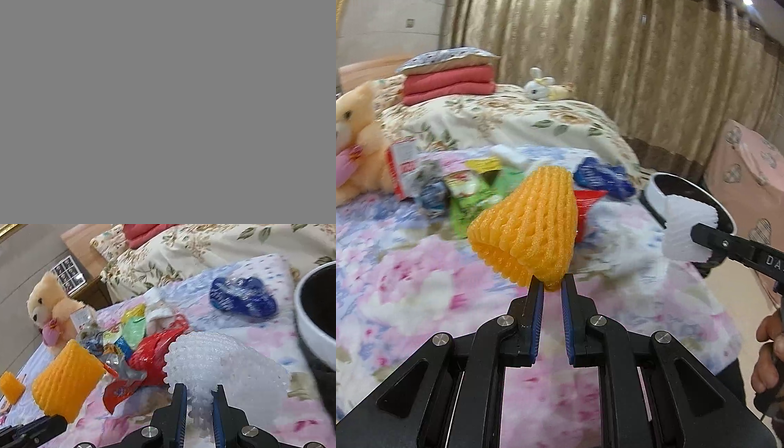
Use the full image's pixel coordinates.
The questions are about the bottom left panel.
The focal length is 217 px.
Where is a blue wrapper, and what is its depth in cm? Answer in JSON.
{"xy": [242, 297], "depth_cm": 26.7}
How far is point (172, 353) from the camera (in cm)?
14.1
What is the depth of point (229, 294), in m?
0.283
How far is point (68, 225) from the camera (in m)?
1.365
